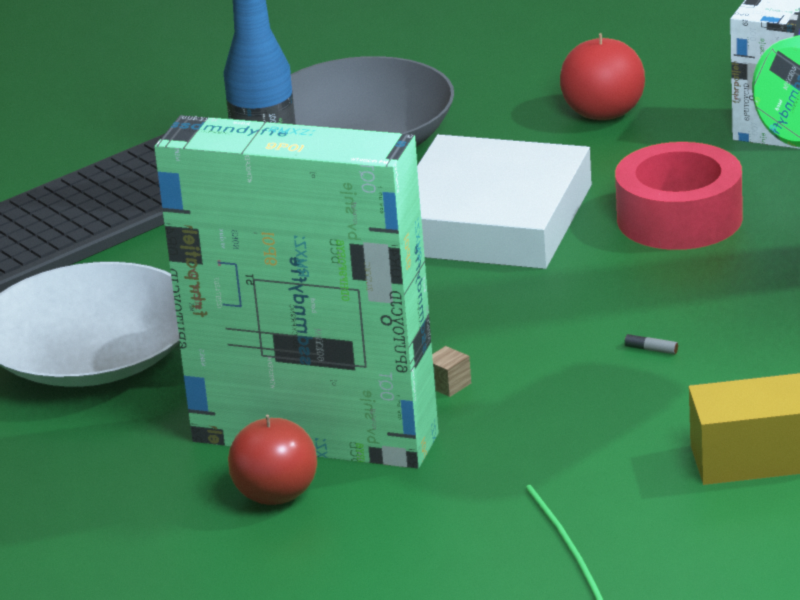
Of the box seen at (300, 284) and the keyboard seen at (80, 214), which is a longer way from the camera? the keyboard
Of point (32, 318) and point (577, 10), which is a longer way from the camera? point (577, 10)
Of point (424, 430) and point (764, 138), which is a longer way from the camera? point (764, 138)
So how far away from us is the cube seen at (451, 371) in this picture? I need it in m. 2.47 meters
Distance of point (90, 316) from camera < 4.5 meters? yes
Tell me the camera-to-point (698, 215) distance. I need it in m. 2.65 meters
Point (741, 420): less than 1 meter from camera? no
